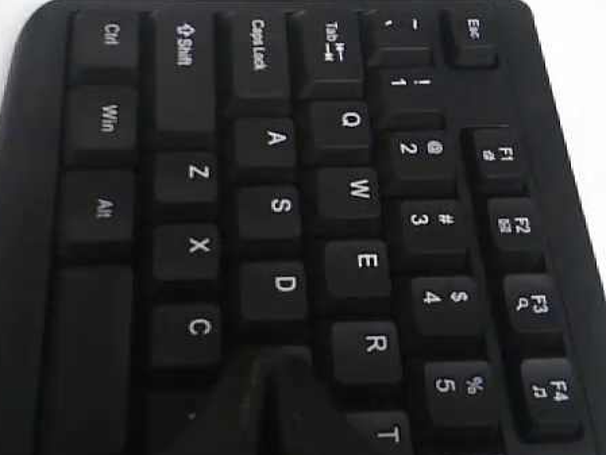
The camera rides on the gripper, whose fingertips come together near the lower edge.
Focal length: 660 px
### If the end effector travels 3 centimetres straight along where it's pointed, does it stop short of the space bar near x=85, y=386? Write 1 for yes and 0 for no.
0

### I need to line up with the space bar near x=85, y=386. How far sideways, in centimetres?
3.6 centimetres to the left

